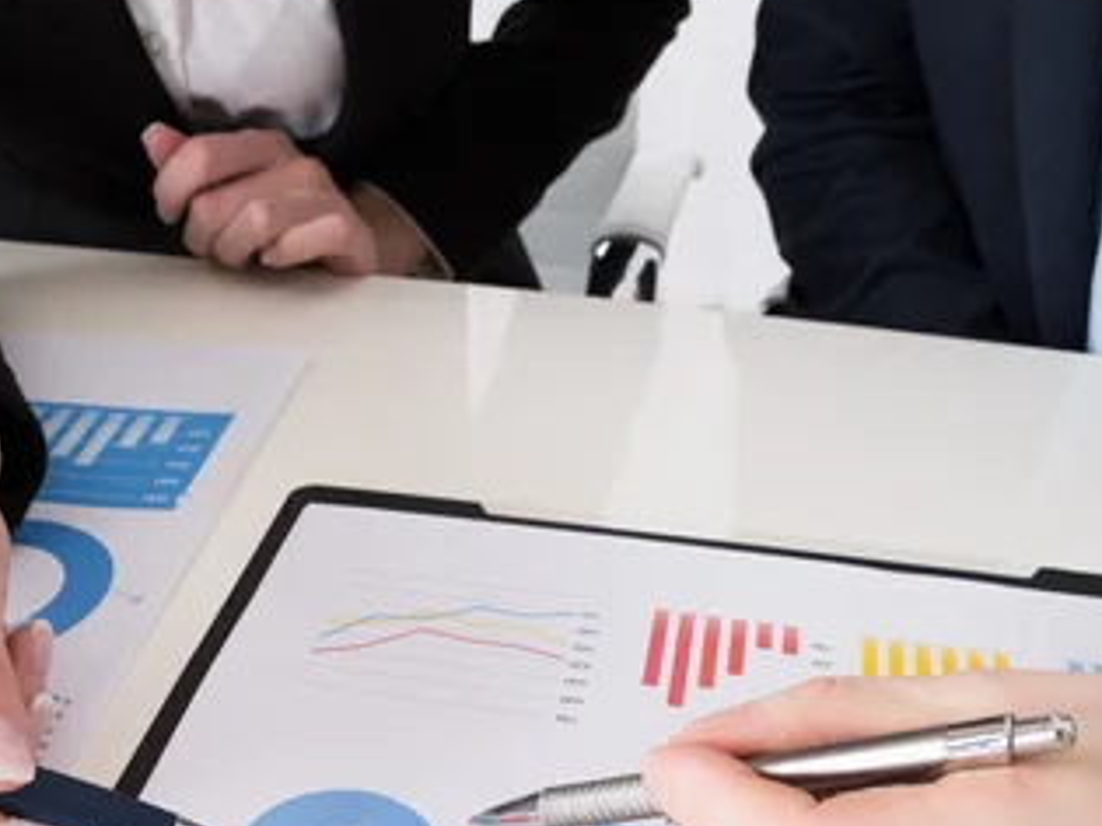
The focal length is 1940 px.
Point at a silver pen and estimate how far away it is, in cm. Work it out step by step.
Location: (809, 771)
Edges: (474, 820), (1075, 729)
Span in pixels = sqrt((1075 - 474)**2 + (820 - 729)**2) = 608 px
Physical span ~ 13.8 cm
Distance from the camera = focal length * physical span / span in pixels = 1940 * 13.8 / 608 = 44.0 cm
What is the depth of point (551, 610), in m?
0.58
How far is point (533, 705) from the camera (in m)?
0.54
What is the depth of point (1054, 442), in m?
0.66
